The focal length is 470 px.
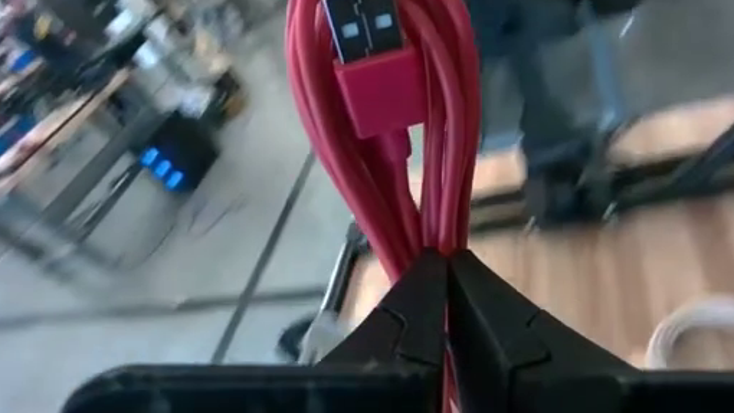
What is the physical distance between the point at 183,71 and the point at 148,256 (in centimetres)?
203.9

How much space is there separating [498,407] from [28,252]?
4.143 metres

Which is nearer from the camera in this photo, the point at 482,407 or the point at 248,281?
the point at 482,407

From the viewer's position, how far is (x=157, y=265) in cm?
314.6

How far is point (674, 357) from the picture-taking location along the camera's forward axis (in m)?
0.455

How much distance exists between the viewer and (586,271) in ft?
1.898

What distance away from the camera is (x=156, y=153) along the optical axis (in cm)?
349.8

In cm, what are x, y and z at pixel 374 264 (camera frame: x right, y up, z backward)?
(1.5, -9.6, -78.4)

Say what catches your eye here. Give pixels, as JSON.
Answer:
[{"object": "red USB cable", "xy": [400, 107]}]

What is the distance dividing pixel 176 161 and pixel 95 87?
841 mm

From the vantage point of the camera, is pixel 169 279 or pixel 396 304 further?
pixel 169 279

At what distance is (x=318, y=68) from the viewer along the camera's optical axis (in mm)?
95

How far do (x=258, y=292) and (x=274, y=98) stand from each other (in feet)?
7.743

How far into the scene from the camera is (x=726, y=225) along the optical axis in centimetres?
52.2

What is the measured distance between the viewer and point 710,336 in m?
0.453

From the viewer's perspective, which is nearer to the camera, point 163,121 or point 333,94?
point 333,94

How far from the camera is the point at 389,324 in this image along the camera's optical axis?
0.070 metres

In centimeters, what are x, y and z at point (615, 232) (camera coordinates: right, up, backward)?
(33.0, -3.5, -59.3)
